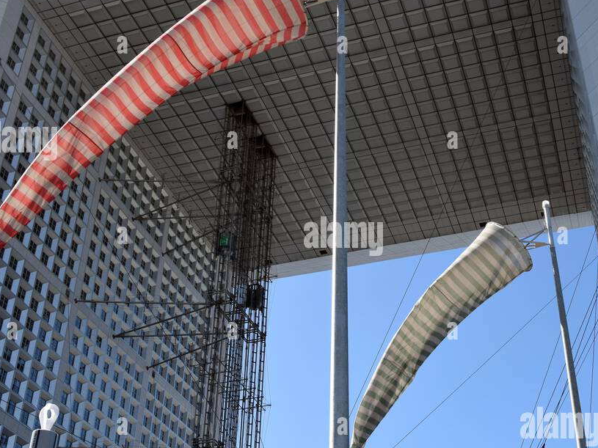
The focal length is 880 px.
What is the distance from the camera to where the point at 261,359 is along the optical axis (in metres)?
39.4

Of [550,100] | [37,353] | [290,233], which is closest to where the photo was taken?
[37,353]

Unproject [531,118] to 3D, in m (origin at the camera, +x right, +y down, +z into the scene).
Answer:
(11.27, -5.12, 42.25)

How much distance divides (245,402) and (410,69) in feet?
55.5

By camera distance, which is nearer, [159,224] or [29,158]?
[29,158]

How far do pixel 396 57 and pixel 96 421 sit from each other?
20797 millimetres

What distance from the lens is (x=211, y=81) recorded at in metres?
42.0

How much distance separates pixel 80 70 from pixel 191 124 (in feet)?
18.8

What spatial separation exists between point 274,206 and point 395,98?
10.1 metres

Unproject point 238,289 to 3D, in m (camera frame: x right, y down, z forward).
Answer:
(-2.78, 3.06, 40.62)

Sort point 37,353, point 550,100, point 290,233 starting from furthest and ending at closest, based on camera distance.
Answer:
point 290,233
point 550,100
point 37,353

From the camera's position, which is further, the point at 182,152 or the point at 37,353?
the point at 182,152

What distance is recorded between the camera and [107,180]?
42.7 m

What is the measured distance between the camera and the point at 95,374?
38.2 metres

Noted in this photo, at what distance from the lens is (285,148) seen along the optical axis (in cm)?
4470

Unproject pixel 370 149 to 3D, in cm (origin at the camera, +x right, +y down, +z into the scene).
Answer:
(365, -378, 4445)

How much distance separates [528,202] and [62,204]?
24.2 metres

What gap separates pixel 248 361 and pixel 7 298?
11171 mm

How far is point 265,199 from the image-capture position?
147 ft

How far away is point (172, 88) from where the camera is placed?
1315cm

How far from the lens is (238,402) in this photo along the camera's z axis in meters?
38.9

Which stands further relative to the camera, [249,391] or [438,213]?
[438,213]

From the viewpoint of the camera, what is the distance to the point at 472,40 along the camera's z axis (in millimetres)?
39023
